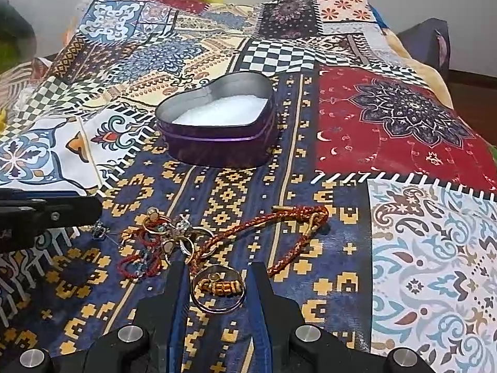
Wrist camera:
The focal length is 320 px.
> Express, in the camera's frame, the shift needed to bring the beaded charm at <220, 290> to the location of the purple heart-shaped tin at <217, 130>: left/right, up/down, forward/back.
0.0 centimetres to the left; 9.1 centimetres up; 5.8 centimetres forward
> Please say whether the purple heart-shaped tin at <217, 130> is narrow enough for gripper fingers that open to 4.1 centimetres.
no
